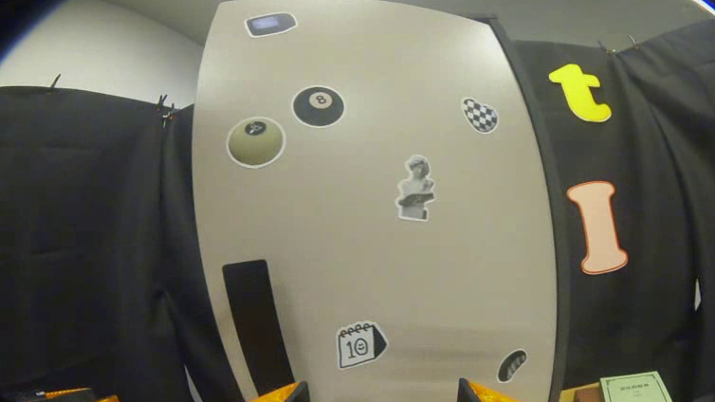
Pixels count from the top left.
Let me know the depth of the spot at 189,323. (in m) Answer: 0.758
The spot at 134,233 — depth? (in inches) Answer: 30.3
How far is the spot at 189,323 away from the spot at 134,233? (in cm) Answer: 37.1
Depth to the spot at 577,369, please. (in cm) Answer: 61.2
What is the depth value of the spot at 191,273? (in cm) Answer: 78.6
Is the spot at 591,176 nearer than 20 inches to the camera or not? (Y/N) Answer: N.
